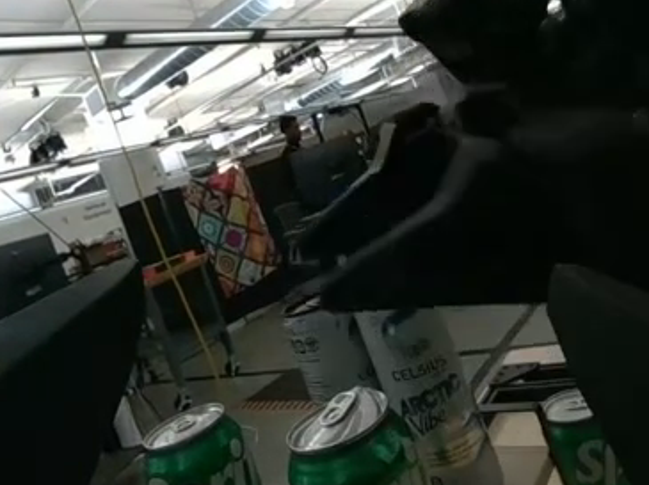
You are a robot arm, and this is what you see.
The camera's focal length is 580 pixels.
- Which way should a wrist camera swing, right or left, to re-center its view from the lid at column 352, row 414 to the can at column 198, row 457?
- left
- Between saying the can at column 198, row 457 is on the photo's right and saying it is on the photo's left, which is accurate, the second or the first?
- the second
